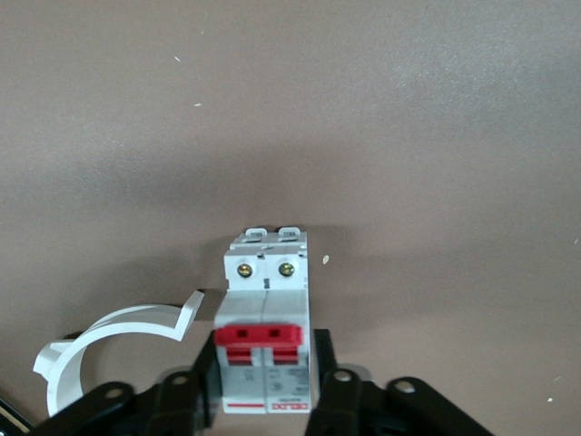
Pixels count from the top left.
- i need the depth for the breaker
Report lengths in inches.
= 5.3
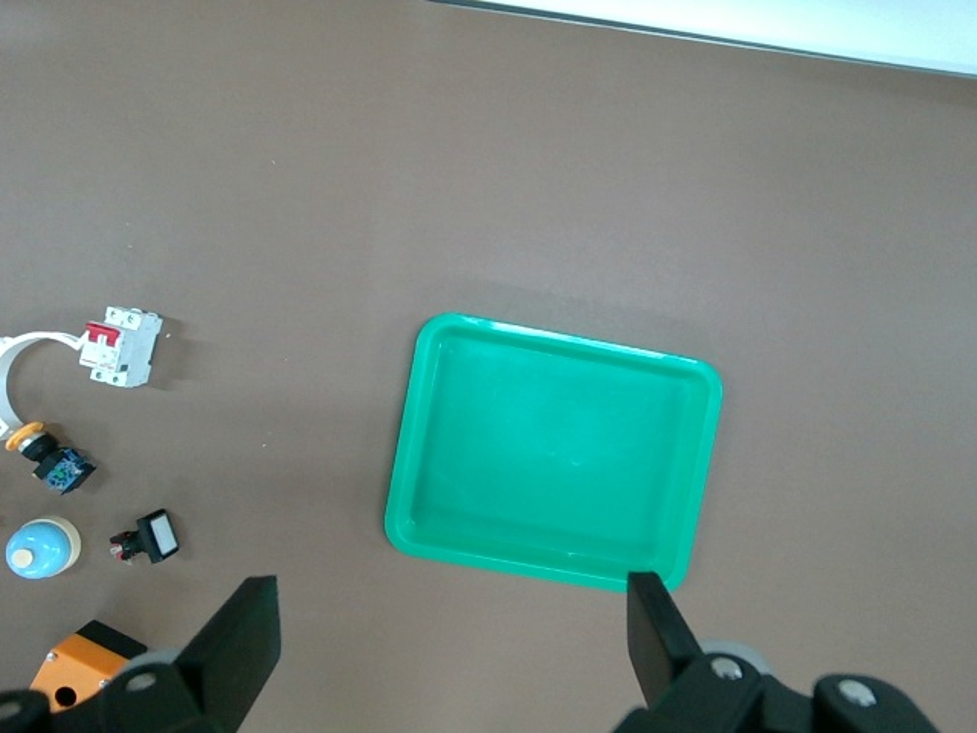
- i need the depth for the green tray
Report lengths in inches.
= 25.9
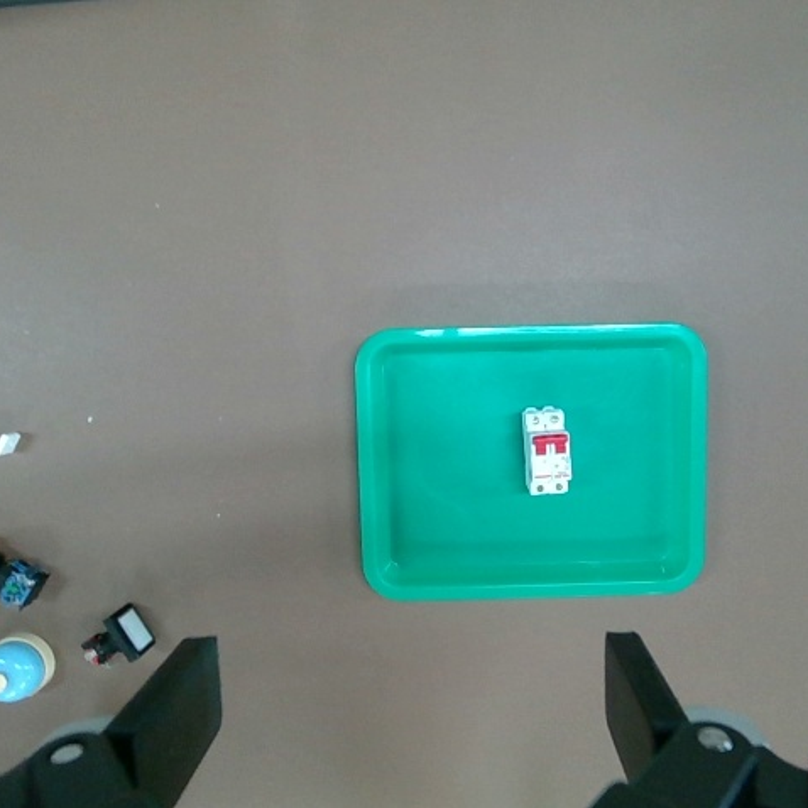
- i need the depth for the green tray
Report lengths in inches.
= 25.9
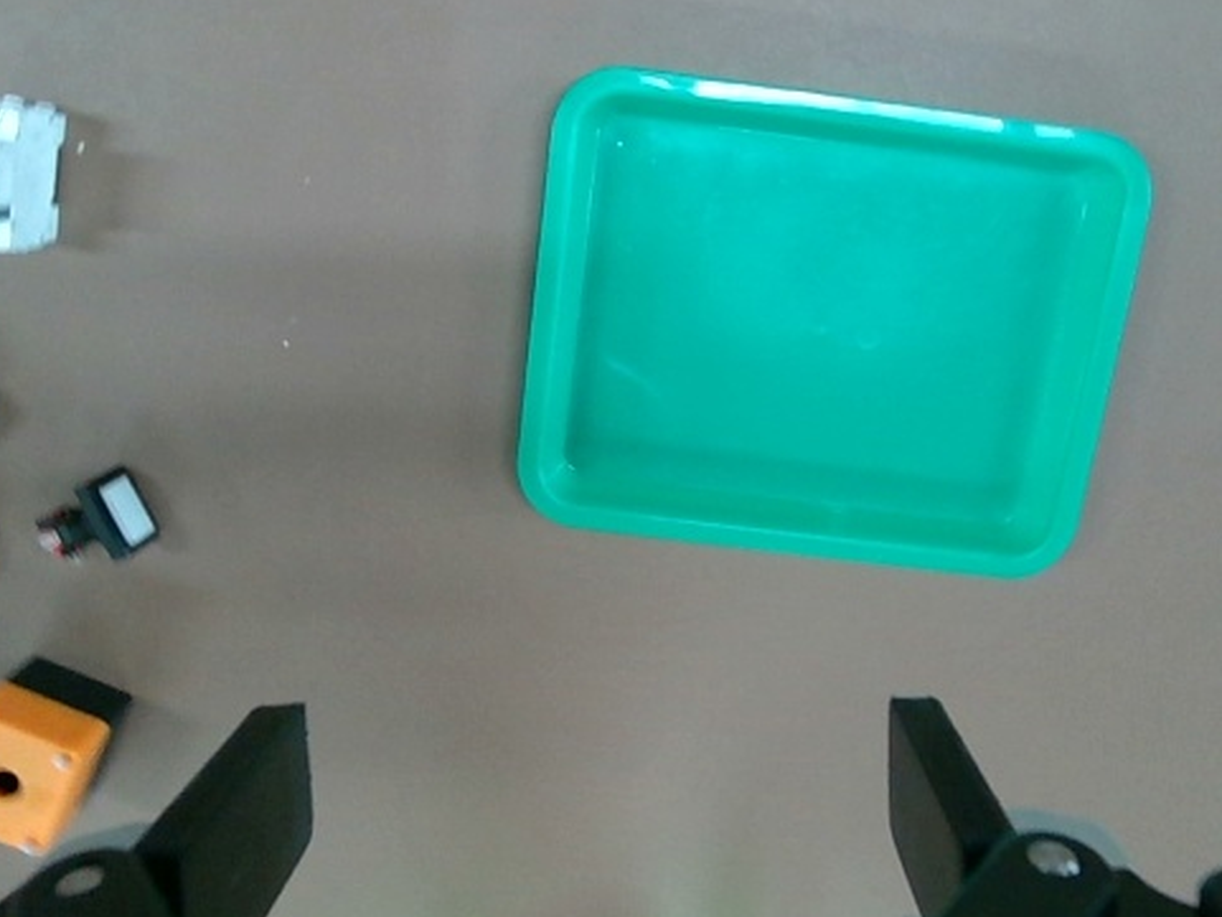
- i need the depth for the green tray
Report lengths in inches.
= 22.8
